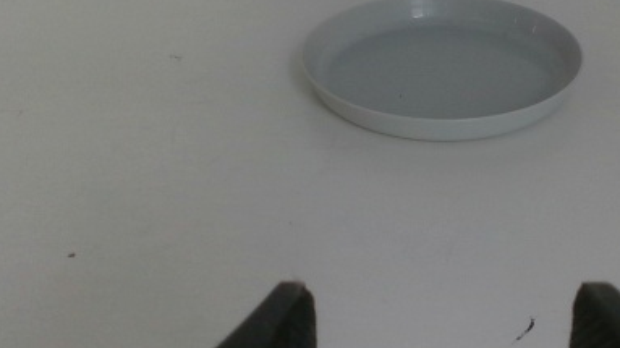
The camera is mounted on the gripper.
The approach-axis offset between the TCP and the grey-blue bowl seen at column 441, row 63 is 16 in.
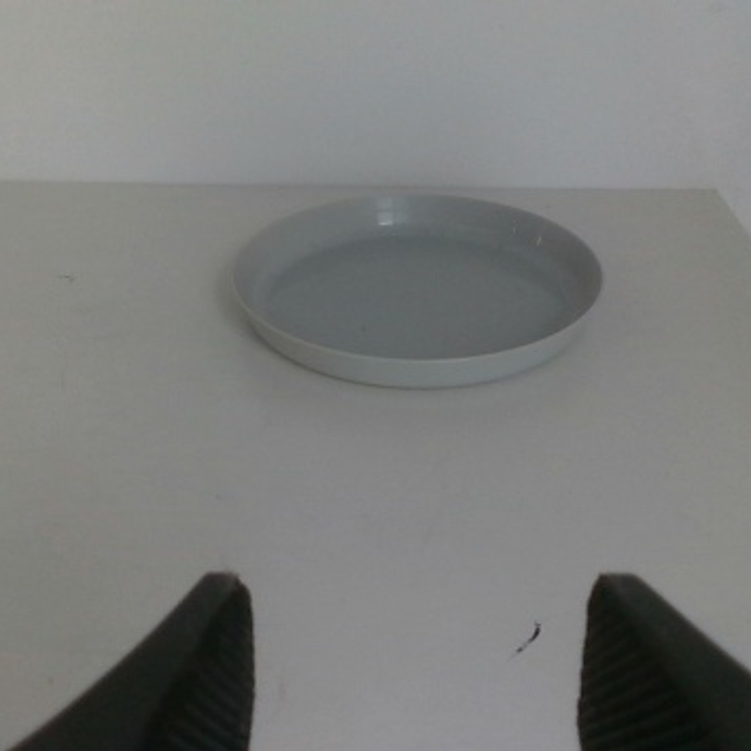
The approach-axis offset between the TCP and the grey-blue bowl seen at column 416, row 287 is 16 in.
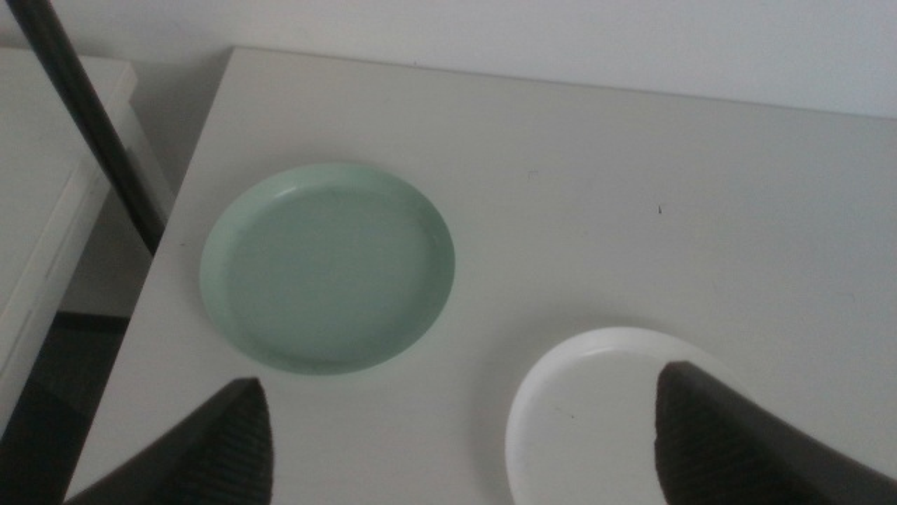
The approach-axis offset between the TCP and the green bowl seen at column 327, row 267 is 14 in.
